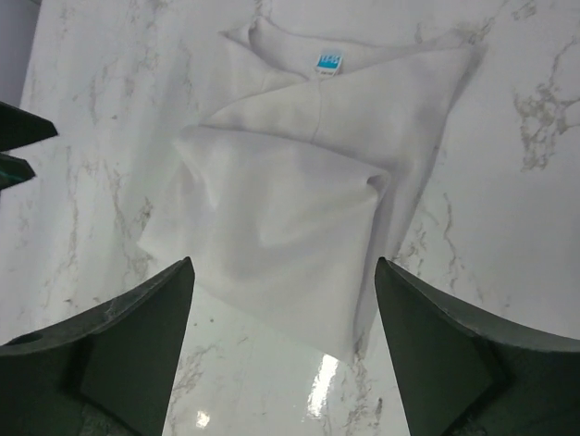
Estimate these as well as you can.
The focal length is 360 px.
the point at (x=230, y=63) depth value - 35.2 cm
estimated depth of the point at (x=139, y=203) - 41.2 cm
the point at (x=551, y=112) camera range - 21.1 cm
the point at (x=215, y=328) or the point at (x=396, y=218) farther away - The point at (x=215, y=328)
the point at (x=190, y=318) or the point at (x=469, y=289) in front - The point at (x=469, y=289)
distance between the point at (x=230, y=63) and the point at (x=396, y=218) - 22.3 cm
